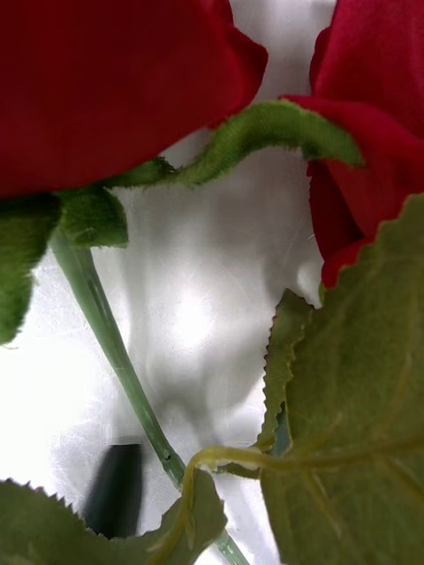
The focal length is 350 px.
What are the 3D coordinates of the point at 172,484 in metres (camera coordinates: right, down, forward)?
(-0.012, 0.066, 0.113)

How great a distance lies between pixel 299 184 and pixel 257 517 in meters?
0.117

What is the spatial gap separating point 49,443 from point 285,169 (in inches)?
3.99

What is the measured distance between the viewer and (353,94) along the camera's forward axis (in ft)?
0.229

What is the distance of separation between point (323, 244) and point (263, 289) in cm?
2.1

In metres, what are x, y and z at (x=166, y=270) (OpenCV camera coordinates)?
(-0.011, -0.003, 0.091)

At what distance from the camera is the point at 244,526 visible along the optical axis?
0.124 metres

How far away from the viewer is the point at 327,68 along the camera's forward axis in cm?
7.0

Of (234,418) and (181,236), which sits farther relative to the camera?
(234,418)

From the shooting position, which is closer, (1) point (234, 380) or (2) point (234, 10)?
(2) point (234, 10)

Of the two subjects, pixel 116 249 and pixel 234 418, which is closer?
pixel 116 249

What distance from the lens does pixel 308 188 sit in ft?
0.298

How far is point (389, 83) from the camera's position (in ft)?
0.224

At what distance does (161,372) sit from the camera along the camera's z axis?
0.099 meters

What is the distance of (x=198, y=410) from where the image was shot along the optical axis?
0.106 metres

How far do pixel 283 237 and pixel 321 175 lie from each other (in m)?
0.019

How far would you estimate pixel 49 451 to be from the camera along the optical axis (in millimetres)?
101

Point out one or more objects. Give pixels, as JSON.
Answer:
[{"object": "rose bloom", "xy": [107, 89]}]
